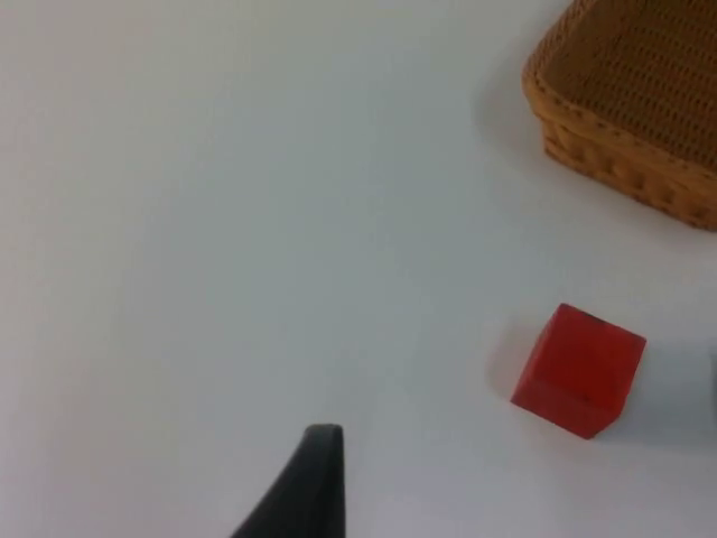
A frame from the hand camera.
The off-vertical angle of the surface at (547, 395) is 1°.
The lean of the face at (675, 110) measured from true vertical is 89°.
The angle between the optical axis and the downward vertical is 29°.
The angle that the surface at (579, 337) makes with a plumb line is 87°.
